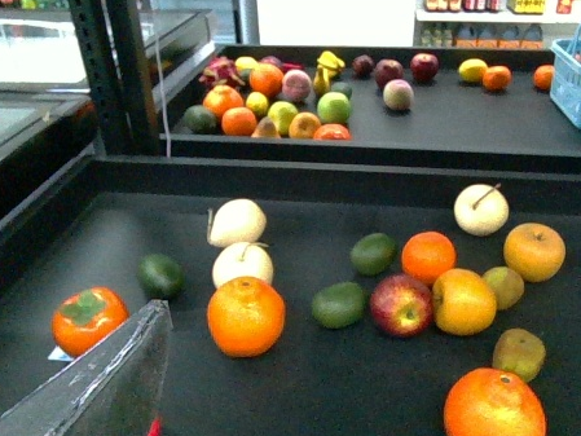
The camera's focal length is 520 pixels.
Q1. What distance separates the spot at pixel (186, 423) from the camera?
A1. Somewhere near 0.572m.

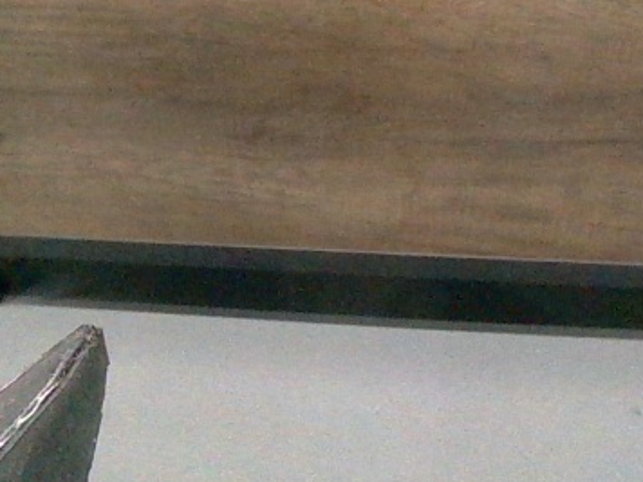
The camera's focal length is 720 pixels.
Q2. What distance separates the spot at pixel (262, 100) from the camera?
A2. Somewhere near 0.667m.

